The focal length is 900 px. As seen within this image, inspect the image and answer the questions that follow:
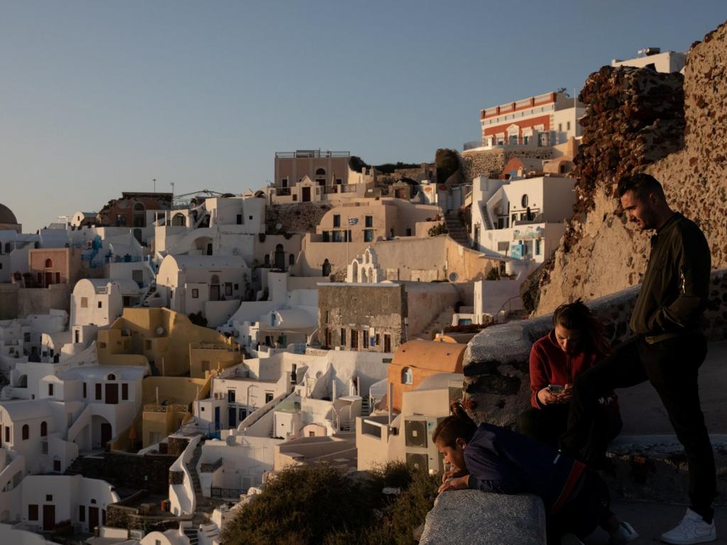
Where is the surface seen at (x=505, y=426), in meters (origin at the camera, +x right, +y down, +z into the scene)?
(0.66, 0.72, 4.22)

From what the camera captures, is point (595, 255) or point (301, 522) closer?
point (595, 255)

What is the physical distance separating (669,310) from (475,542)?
3.90ft

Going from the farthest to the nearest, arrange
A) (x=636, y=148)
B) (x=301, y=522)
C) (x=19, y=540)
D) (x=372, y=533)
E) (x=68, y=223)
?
(x=68, y=223), (x=19, y=540), (x=301, y=522), (x=636, y=148), (x=372, y=533)

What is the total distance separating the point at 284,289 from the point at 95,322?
721 centimetres

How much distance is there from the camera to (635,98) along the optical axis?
7814 mm

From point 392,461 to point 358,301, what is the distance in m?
13.1

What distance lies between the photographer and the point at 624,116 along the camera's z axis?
26.3 ft

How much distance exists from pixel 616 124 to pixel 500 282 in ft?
48.3

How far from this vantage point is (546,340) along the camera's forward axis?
401 cm

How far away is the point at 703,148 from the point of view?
7239 millimetres

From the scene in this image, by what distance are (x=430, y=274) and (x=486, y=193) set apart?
3278 millimetres

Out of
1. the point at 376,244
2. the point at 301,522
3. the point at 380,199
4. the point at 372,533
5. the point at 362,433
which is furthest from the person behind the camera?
the point at 380,199

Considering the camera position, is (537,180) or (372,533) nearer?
(372,533)

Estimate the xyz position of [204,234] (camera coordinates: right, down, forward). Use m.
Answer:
(-6.74, -1.61, 37.83)

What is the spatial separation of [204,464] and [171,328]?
35.7 ft

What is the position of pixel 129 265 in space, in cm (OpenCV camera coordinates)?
(-971, -31, 3680)

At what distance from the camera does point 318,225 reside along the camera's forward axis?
3768 cm

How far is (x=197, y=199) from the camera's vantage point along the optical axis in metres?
44.0

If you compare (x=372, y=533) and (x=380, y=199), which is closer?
(x=372, y=533)

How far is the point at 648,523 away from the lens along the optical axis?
11.7 feet

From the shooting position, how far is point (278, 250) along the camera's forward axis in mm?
38496

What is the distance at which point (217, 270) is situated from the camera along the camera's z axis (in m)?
34.7
